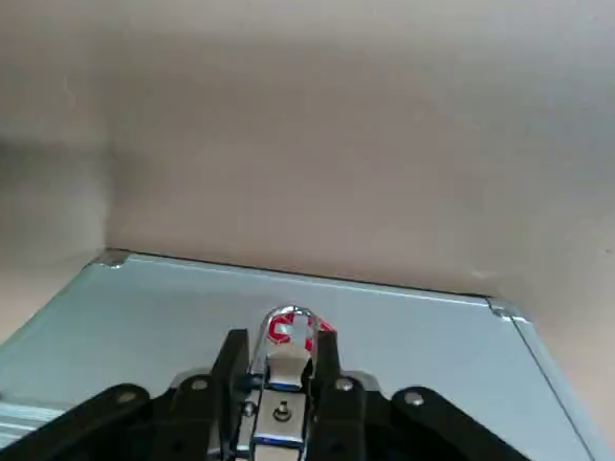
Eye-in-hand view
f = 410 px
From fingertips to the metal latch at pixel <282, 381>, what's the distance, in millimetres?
around 14 millimetres
